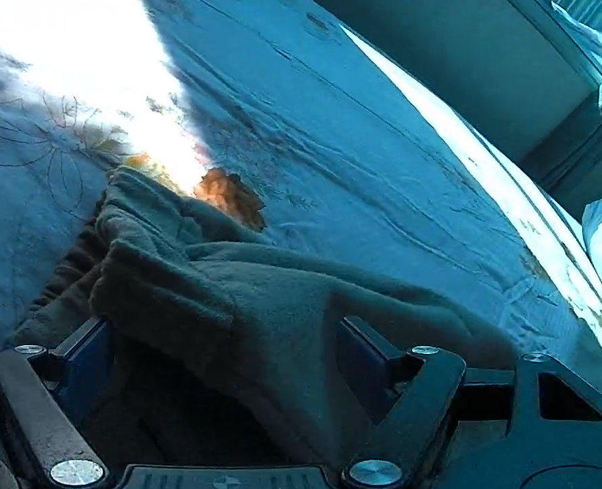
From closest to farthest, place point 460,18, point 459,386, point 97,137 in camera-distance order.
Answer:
1. point 459,386
2. point 97,137
3. point 460,18

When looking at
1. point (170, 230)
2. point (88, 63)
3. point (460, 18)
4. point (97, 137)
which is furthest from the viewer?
point (460, 18)

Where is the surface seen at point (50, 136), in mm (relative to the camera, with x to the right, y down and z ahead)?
(-154, -66, 283)

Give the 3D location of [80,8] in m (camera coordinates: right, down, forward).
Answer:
(-0.200, -0.219, 0.404)

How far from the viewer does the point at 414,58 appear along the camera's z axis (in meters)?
1.62

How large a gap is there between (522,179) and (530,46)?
68.5cm

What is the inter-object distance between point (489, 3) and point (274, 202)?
154.2cm

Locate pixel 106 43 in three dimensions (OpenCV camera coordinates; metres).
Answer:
(-0.166, -0.174, 0.395)

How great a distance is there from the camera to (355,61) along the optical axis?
0.94 meters

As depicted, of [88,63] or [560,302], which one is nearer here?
[88,63]

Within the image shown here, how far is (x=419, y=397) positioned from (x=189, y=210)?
0.616 ft

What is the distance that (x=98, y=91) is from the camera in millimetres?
346

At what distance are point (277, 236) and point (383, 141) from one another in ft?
1.14

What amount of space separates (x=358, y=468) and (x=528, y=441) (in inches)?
1.08

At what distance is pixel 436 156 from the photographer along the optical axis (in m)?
0.79

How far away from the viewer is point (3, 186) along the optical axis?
23.3 cm

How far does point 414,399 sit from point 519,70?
1.89 metres

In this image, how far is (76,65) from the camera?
1.135 feet

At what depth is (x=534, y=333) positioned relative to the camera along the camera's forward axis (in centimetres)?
58.1

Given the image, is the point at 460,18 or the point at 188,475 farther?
the point at 460,18

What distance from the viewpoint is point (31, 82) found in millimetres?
299

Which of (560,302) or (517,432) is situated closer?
(517,432)

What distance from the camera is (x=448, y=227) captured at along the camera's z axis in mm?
607
